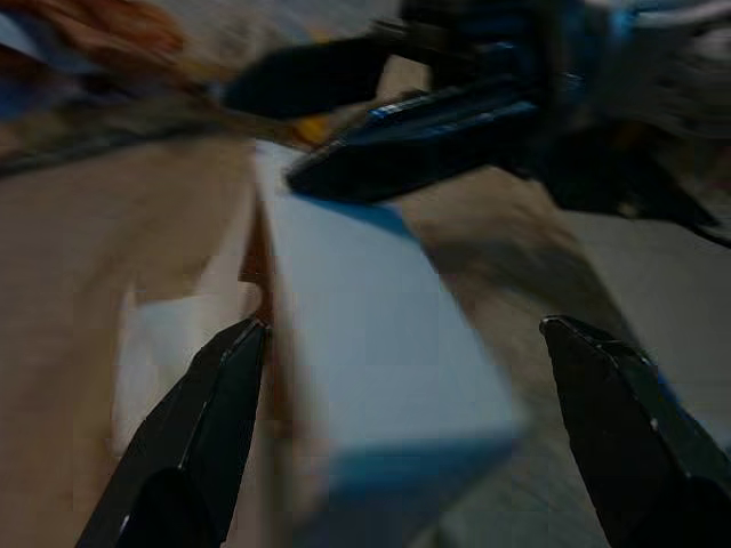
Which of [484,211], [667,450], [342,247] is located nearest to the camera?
[667,450]

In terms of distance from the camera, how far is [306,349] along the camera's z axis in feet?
0.293

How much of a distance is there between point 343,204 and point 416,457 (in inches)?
2.97

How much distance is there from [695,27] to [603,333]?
157mm

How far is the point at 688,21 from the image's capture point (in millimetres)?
177

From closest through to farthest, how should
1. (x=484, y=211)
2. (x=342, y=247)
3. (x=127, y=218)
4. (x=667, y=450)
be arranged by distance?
(x=667, y=450), (x=342, y=247), (x=127, y=218), (x=484, y=211)

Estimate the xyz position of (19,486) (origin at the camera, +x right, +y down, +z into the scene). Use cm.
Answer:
(-9.7, 5.9, 12.9)

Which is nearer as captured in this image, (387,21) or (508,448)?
(508,448)

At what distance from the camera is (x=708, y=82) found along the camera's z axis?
185 millimetres

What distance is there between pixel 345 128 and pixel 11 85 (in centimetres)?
23.9

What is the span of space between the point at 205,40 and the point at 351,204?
0.208 meters

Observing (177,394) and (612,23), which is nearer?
(177,394)

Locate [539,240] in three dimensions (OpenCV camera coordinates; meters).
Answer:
(0.097, -0.019, 0.267)

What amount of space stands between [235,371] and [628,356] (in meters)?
0.071

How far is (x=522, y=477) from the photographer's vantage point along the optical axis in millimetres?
155

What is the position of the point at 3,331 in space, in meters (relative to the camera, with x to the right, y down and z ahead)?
(-0.130, 0.020, 0.164)

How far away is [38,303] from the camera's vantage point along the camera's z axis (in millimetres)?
175

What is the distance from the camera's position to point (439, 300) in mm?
111

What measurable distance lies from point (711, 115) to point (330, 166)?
17.1cm

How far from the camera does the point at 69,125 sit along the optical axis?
254mm

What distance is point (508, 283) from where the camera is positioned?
232 mm

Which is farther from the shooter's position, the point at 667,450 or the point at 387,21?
the point at 387,21

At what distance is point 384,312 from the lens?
0.338 ft
